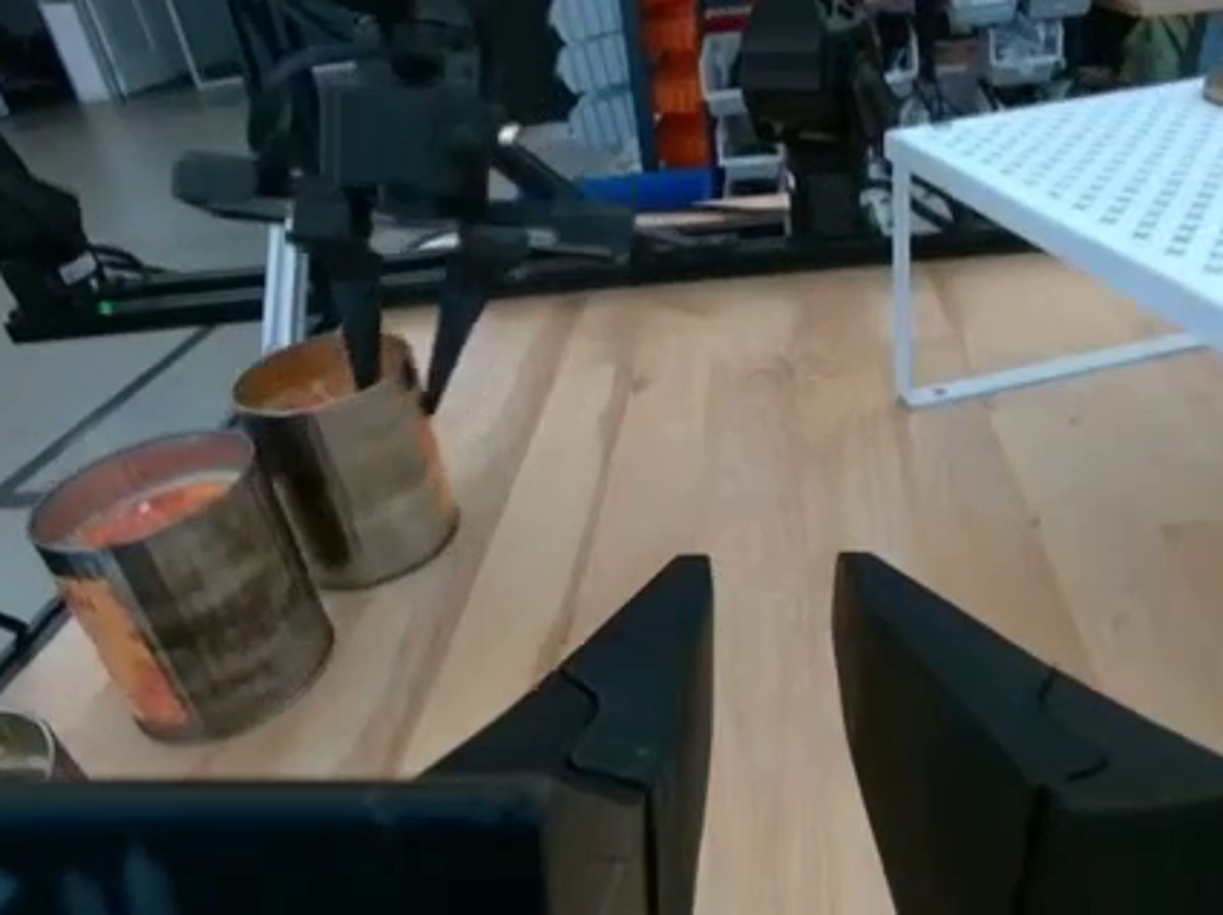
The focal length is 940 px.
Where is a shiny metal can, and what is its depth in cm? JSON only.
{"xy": [162, 539], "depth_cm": 29.8}
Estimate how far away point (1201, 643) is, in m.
0.319
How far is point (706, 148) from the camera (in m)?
2.627
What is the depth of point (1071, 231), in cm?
29.3
